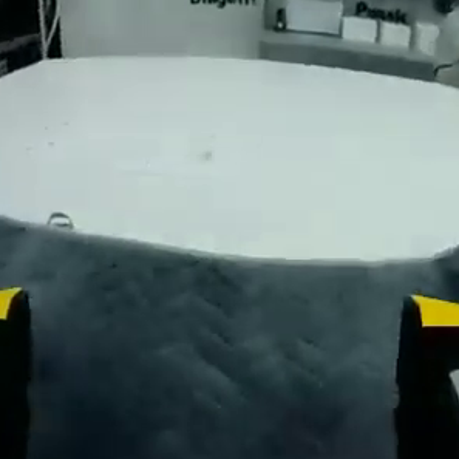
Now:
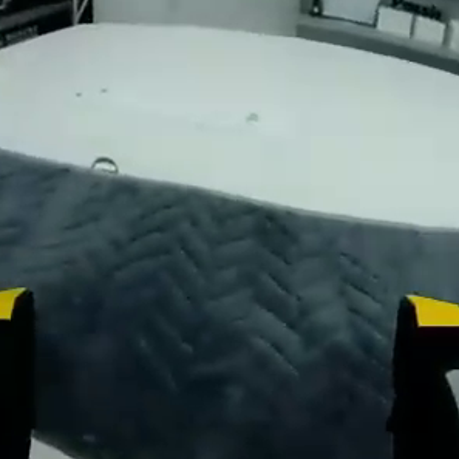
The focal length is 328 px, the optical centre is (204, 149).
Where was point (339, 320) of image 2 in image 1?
[278, 369]
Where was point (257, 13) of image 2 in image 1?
[221, 32]
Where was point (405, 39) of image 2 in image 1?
[371, 46]
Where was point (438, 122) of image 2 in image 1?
[399, 139]
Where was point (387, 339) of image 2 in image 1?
[325, 383]
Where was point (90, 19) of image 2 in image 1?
[58, 49]
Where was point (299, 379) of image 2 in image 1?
[233, 425]
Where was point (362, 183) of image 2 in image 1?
[312, 219]
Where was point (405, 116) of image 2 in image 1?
[364, 137]
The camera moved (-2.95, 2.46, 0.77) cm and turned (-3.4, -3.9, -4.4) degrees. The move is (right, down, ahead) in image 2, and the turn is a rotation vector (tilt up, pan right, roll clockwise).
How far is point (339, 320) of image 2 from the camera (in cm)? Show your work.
Match in image 1: (278, 369)
Lens distortion: too large to triangulate
Depth ≈ 14.0 cm
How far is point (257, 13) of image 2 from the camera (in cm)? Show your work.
Match in image 1: (221, 32)
Lens distortion: too large to triangulate
Depth ≈ 235.1 cm
